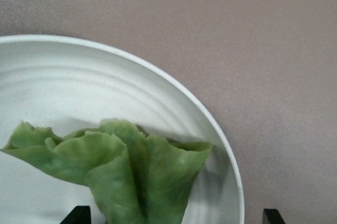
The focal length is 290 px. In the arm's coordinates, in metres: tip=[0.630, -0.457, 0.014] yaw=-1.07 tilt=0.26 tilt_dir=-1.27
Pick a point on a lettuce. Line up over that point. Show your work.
Lettuce: at (129, 192)
Where the gripper would land: (177, 222)
Offset right in the image ≈ -0.026 m
Offset up in the image ≈ 0.026 m
Image right, in the arm's axes = (cos(yaw), sin(yaw)) = (cos(-1.07), sin(-1.07)) = (0.480, -0.877)
Image up, in the arm's axes = (-sin(yaw), cos(yaw)) = (0.877, 0.480)
Move = offset right × image right + offset up × image up = -0.026 × (0.480, -0.877) + 0.026 × (0.877, 0.480) = (0.010, 0.035) m
Goal = tip + move = (0.630, -0.457) + (0.010, 0.035) = (0.640, -0.422) m
Distance to move = √(0.010² + 0.035²) = 0.036 m
Lined up to begin with (within 0.02 m)? 0.036 ≥ 0.02, so no
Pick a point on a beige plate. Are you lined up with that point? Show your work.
Beige plate: at (43, 71)
Where the gripper would land: (177, 222)
Offset right in the image ≈ -0.065 m
Offset up in the image ≈ 0.086 m
Image right, in the arm's axes = (cos(yaw), sin(yaw)) = (cos(-1.07), sin(-1.07)) = (0.480, -0.877)
Image up, in the arm's axes = (-sin(yaw), cos(yaw)) = (0.877, 0.480)
Move = offset right × image right + offset up × image up = -0.065 × (0.480, -0.877) + 0.086 × (0.877, 0.480) = (0.044, 0.098) m
Goal = tip + move = (0.630, -0.457) + (0.044, 0.098) = (0.674, -0.359) m
Distance to move = √(0.044² + 0.098²) = 0.107 m
Lined up (within 0.02 m)? 0.107 ≥ 0.02, so no
